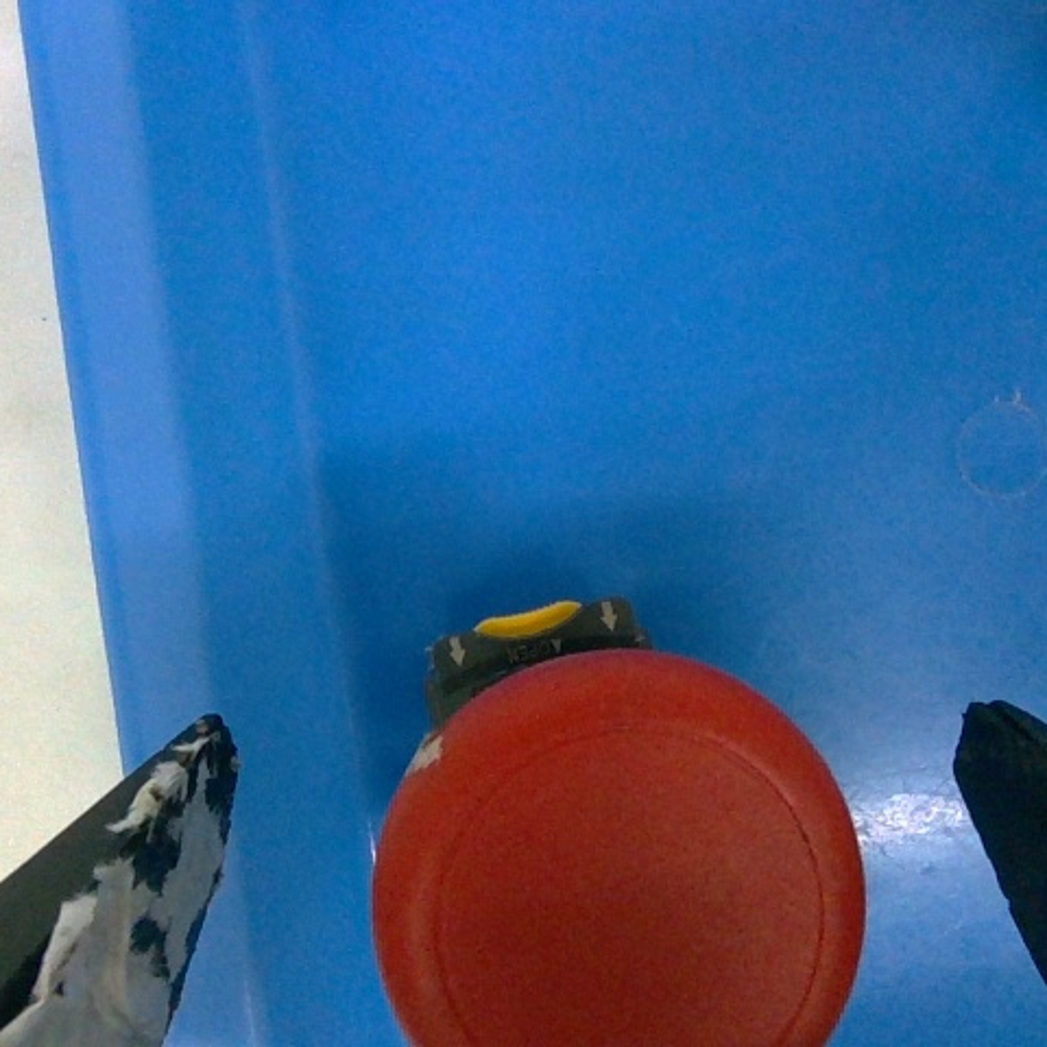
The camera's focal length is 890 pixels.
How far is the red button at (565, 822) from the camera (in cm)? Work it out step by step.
Physical size ≈ 4.0 cm
Edge pixels: (387, 822), (851, 822)
Apparent size = 851 - 387 = 464 px
Depth = focal length · physical size / apparent size = 890 · 4.0 / 464 = 7.7 cm
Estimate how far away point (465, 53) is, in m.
0.141
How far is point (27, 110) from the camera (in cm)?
14.5
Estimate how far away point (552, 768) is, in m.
0.074
